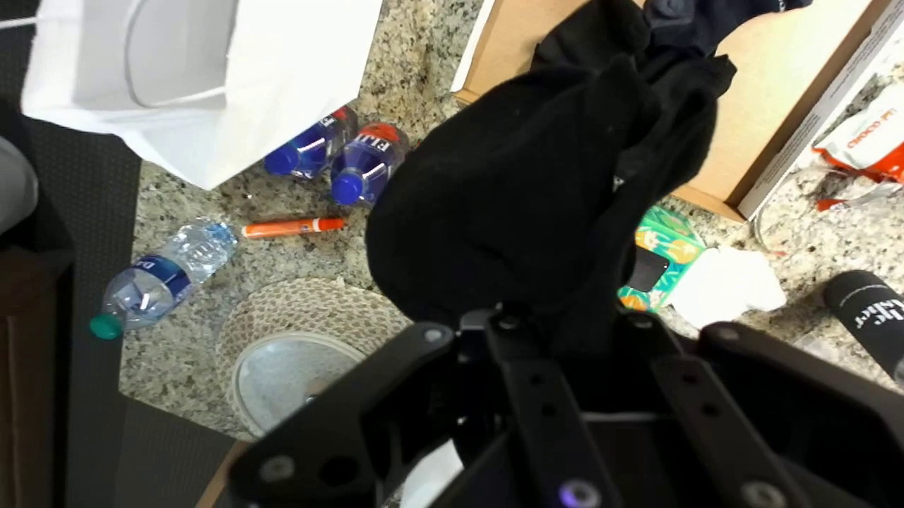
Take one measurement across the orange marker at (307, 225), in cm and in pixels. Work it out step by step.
True size: about 13.0 cm
Edges: (241, 231), (345, 223)
Size in the image = sqrt((345 - 241)^2 + (231 - 223)^2) = 104 px
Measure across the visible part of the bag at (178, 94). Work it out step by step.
True size: about 34.3 cm
Edges: (21, 94), (357, 94)
Size in the image = 357 - 21 = 336 px
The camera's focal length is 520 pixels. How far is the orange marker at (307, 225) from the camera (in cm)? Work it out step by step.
Depth = focal length * true size / size in the image = 520 * 13.0 / 104 = 65.0 cm
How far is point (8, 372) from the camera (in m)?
1.750
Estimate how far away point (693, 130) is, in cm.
12.7
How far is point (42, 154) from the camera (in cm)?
171.7
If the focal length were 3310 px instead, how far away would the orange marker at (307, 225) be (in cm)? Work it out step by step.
Depth = focal length * true size / size in the image = 3310 * 13.0 / 104 = 413.8 cm
